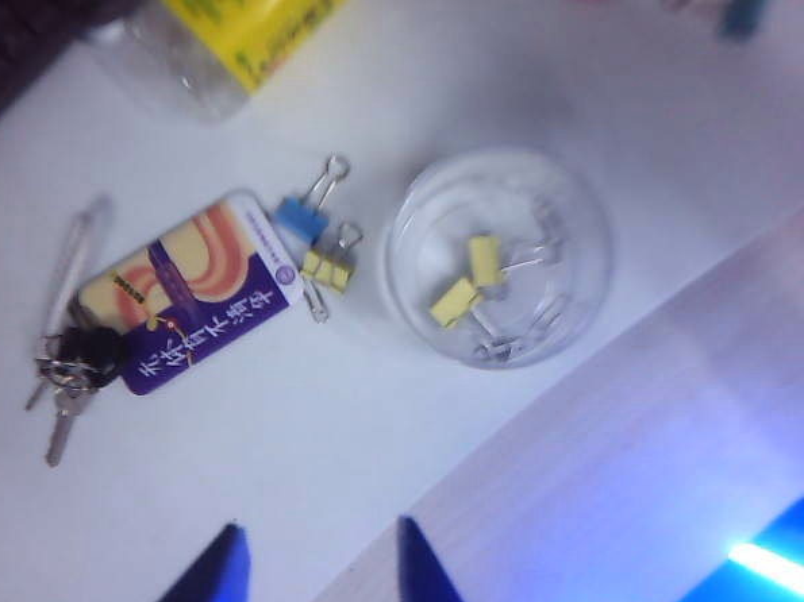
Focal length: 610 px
1. need to line up on the yellow label near [257, 10], how much each way
Give it in m. No need to be exact. Return JSON. Positive means right and up.
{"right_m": -0.05, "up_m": 0.06}
2. How far must I translate sideways so my jaws align with the key card near [189, 300], in m? No need to be exact. Return JSON. Use signs: + is right.
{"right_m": -0.10}
3. The blue clip near [299, 220] left of the gripper? Return JSON.
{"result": true}
4. Tell me the along-axis distance from the gripper's tips to the key card near [189, 300]. Give it in m. No need to be exact. Return JSON.
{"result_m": 0.22}
